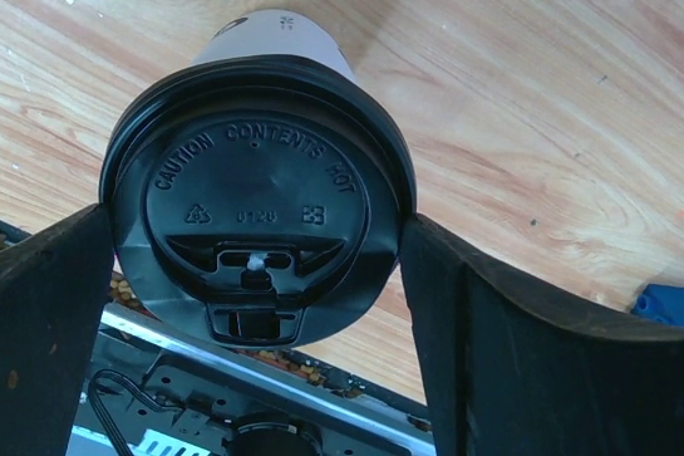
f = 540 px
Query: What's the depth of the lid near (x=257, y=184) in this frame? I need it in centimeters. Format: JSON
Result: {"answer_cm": 13.7}
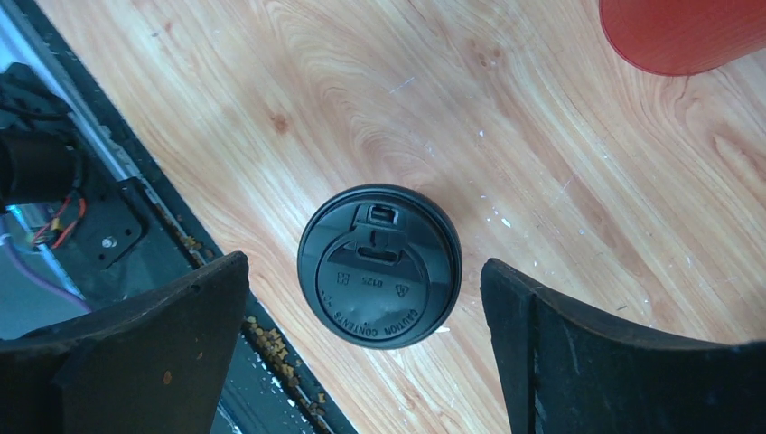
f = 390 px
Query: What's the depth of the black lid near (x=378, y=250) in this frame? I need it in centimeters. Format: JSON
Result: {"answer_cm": 19.3}
